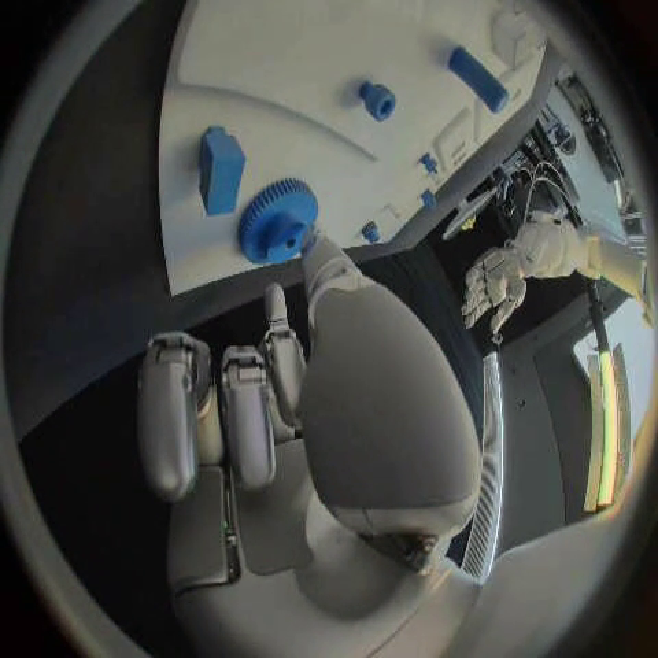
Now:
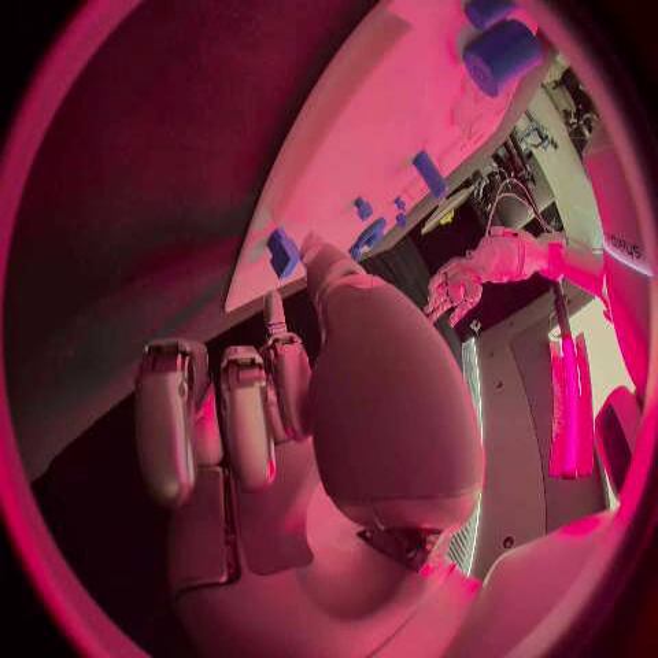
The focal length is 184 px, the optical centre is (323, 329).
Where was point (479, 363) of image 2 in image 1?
[501, 380]
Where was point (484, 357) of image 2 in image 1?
[506, 373]
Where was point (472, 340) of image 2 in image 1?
[494, 355]
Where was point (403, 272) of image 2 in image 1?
[423, 280]
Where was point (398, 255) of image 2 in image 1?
[417, 260]
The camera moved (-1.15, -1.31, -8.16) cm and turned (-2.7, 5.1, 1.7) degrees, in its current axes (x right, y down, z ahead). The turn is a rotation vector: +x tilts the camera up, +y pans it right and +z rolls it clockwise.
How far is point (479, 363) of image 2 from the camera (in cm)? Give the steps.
Same point in image 1: (501, 380)
Lens distortion: too large to triangulate
Depth by eye ≈ 189.4 cm
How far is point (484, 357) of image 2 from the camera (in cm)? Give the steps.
Same point in image 1: (506, 373)
Lens distortion: too large to triangulate
Depth by eye ≈ 188.7 cm
